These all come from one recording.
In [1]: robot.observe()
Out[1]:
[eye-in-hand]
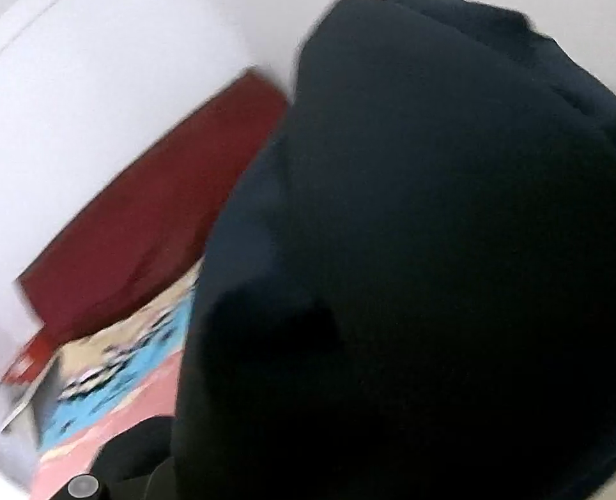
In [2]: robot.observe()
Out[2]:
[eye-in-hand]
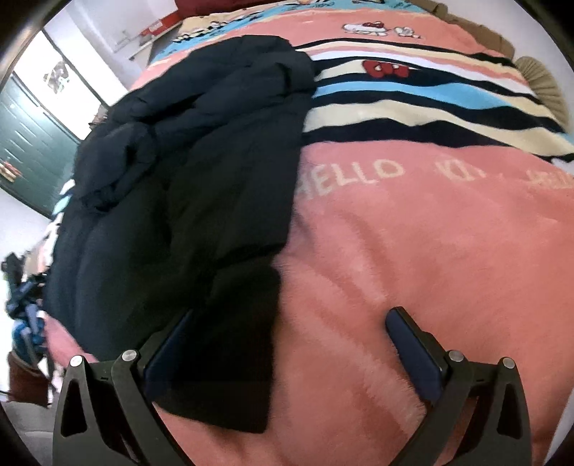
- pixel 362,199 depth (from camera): 0.5 ft
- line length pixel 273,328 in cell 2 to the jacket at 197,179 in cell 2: 0.4 ft
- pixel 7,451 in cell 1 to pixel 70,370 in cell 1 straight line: 1.5 ft
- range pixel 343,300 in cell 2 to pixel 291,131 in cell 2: 0.5 ft
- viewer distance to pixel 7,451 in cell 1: 3.5 ft
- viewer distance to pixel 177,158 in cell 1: 4.9 ft
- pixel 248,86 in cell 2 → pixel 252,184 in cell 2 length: 0.5 ft
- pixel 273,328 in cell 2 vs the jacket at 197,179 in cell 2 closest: Pixel 273,328 in cell 2
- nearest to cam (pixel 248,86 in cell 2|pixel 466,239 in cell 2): Pixel 466,239 in cell 2
